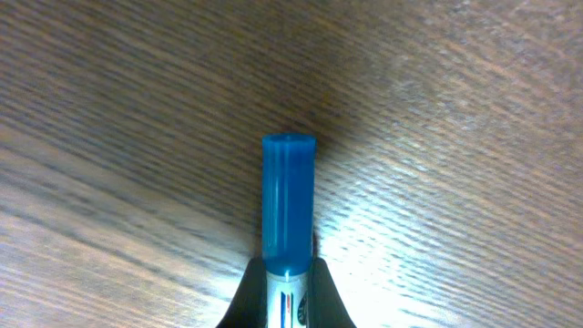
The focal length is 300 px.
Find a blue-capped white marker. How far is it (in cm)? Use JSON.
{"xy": [288, 147], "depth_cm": 7.7}
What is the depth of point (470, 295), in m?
0.106
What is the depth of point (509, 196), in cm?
9.5
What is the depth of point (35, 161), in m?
0.087
